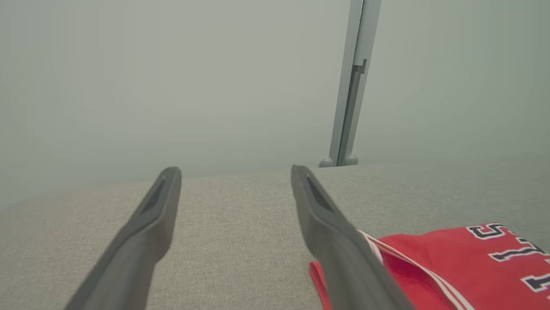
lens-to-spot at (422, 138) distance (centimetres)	85.0
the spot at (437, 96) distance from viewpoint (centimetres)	79.6
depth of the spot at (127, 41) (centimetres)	54.4
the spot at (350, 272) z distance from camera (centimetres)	6.7
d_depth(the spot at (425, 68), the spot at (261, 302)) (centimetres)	52.2
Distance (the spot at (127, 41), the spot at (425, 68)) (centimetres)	72.4
